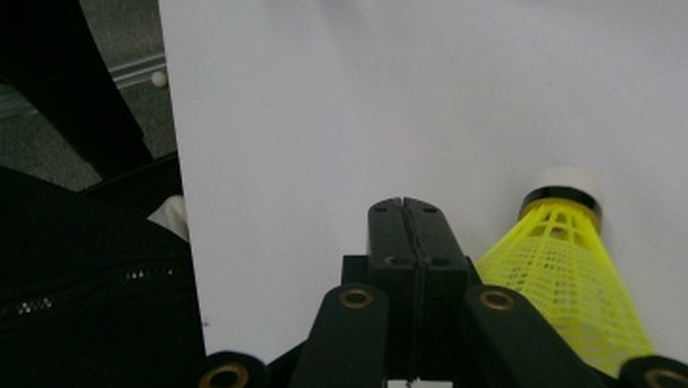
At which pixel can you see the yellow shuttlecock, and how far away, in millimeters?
[567, 265], 119 millimeters

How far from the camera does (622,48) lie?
0.188m

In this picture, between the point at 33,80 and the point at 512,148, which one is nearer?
the point at 512,148

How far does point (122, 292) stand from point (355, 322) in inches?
7.18

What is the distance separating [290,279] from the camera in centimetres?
16.3

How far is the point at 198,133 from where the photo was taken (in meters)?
0.200

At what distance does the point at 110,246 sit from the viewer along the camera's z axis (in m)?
0.219

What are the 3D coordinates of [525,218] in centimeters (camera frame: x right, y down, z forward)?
(6.2, 0.8, 13.8)

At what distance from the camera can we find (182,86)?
0.213m

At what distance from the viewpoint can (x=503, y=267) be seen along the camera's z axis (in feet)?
0.388

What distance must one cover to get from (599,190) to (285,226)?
0.415 feet

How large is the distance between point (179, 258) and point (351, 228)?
0.104 metres

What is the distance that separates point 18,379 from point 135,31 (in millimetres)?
1157

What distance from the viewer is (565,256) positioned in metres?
0.121

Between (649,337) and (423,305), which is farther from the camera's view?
(649,337)

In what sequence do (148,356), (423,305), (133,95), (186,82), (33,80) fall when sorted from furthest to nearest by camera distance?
(133,95) → (33,80) → (186,82) → (148,356) → (423,305)

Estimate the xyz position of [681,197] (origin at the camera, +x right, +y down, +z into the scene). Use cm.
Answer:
(13.2, 0.1, 15.5)

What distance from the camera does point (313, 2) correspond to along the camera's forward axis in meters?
0.228
